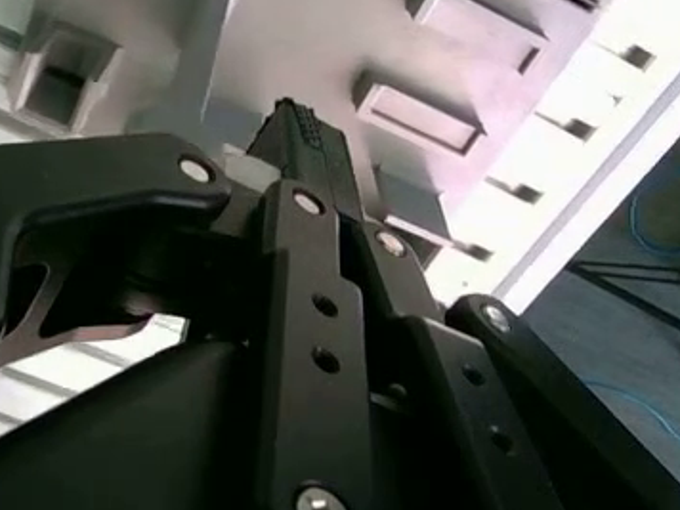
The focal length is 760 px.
Which one is closer up, the spot at (612, 342) or the spot at (321, 37)? Tell me briefly. -> It's the spot at (321, 37).
Which is at less depth: the spot at (526, 102) or the spot at (272, 125)? Tell me briefly. -> the spot at (272, 125)
What's the z-distance of the spot at (277, 243) from the camera? Tell me briefly. -> I'd say 10.5 centimetres.
Could you work out the distance between the spot at (277, 243) and the spot at (612, 342)? Tell me briefly. -> Close to 157.5 centimetres.
